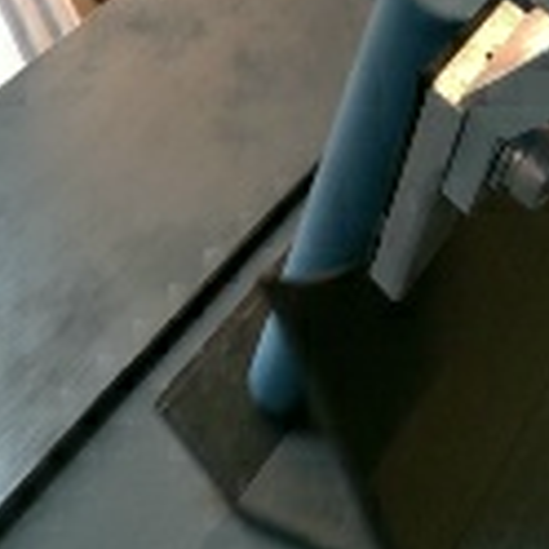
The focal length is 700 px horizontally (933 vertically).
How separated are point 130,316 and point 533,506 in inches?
9.94

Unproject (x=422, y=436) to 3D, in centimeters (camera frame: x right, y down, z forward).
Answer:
(3.6, 3.0, 18.1)

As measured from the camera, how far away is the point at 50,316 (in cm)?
38.4

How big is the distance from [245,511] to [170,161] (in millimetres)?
244

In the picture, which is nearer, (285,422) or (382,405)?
(382,405)

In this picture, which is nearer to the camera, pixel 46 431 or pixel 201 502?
pixel 201 502

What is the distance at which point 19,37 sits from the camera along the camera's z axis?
0.554m

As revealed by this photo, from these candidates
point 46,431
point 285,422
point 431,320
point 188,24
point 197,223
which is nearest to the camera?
point 431,320

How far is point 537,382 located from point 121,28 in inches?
15.07

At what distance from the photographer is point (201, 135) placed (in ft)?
1.500

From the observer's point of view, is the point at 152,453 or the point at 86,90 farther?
the point at 86,90

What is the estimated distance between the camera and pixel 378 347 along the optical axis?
6.81 inches

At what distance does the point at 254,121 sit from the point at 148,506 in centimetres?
24.0

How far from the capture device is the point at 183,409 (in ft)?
0.814

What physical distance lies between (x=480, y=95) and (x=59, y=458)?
27.1cm

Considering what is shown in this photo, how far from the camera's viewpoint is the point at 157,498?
28.3 centimetres

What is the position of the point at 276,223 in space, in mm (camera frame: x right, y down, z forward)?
(0, -24, 436)

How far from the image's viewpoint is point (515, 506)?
0.186m

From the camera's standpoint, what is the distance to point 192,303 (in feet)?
1.310

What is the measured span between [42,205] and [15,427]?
11.5cm

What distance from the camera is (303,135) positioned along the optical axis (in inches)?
18.31

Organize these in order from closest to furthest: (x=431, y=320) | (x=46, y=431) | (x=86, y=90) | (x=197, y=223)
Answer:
(x=431, y=320)
(x=46, y=431)
(x=197, y=223)
(x=86, y=90)

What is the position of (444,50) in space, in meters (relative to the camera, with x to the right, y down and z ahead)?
(0.034, -0.034, 0.142)
